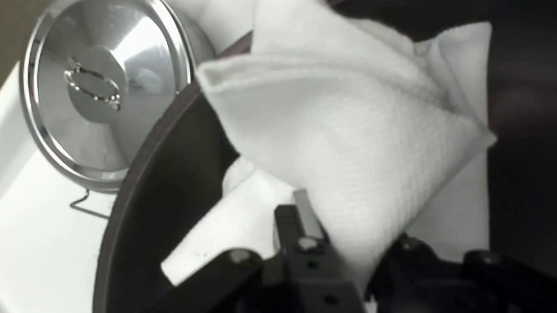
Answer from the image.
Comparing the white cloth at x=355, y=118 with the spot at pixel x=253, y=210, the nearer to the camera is the white cloth at x=355, y=118.
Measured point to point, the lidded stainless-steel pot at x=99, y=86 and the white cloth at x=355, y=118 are 13.7 centimeters apart.
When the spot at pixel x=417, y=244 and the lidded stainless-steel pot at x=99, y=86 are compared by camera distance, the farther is the lidded stainless-steel pot at x=99, y=86.
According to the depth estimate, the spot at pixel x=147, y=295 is 22.9 centimeters from the camera.
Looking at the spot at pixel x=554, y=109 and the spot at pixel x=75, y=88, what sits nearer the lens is the spot at pixel x=554, y=109.
